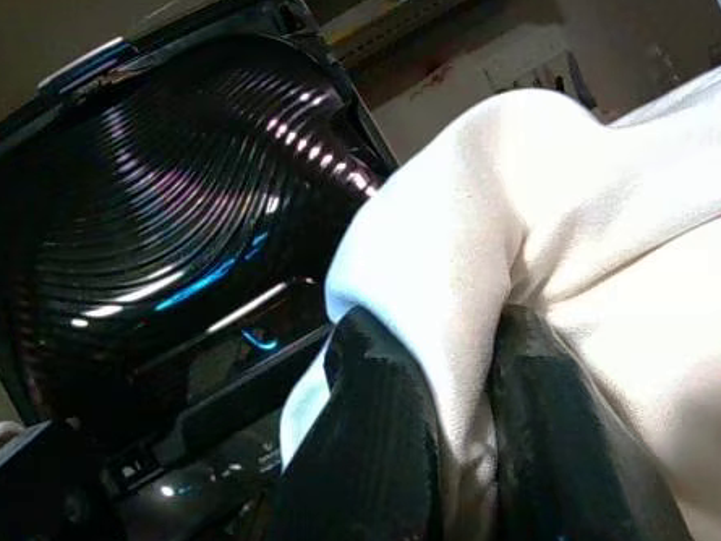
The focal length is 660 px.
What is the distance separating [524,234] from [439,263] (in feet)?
0.068

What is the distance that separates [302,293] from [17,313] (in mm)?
280

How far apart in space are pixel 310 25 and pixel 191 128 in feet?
0.556

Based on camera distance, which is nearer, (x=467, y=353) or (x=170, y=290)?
(x=467, y=353)

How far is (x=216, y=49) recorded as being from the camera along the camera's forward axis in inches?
26.76

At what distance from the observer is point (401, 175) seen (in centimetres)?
9.6

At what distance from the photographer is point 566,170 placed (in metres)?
0.096

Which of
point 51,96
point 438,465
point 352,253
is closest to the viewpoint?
point 438,465

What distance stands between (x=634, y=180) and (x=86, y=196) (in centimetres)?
65.9

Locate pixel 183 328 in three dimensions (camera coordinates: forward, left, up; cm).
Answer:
(69.1, 18.2, -5.9)

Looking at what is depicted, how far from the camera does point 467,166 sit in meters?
0.091

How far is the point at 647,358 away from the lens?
0.089 metres

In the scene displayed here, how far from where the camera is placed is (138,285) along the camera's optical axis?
2.233 ft

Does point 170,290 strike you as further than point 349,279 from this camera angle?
Yes

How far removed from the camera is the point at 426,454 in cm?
6.4

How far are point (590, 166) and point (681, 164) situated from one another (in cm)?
1.3

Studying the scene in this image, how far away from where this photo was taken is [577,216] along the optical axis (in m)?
0.095

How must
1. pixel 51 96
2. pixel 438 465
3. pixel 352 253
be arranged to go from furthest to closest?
pixel 51 96 → pixel 352 253 → pixel 438 465

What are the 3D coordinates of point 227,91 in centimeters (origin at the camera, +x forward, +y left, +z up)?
(67.5, 13.4, 18.2)

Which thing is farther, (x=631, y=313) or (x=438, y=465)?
(x=631, y=313)

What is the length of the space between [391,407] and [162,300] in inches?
25.64

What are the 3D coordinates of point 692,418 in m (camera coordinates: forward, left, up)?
(0.082, -0.043, -0.019)

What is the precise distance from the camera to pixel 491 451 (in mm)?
72
